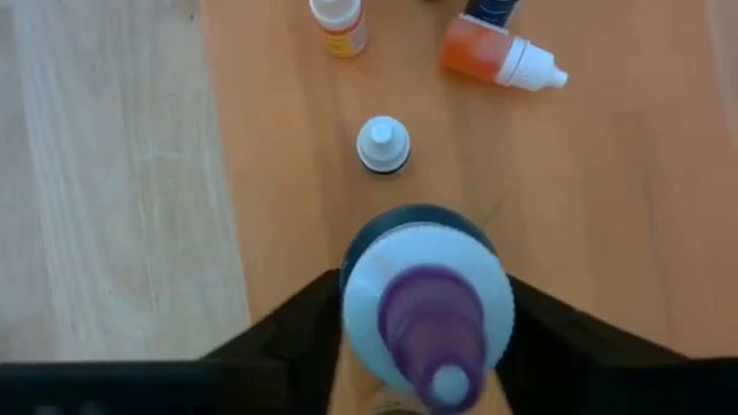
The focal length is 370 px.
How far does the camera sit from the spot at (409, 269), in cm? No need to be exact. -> about 7 centimetres
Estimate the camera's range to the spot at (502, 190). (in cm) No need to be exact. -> about 15 centimetres
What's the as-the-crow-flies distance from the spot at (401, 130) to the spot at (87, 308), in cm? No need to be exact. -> about 16 centimetres
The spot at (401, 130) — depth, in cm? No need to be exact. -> about 12 centimetres
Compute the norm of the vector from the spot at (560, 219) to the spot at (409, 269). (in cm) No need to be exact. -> about 10 centimetres
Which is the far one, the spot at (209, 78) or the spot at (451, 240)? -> the spot at (209, 78)
